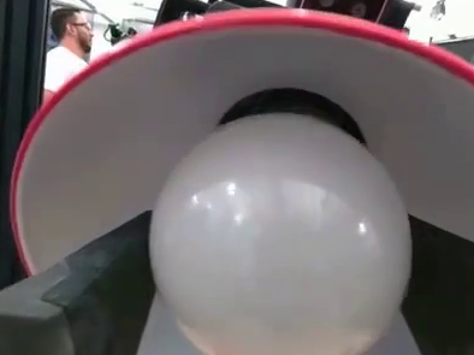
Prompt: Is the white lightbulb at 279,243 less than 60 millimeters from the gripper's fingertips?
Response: Yes.

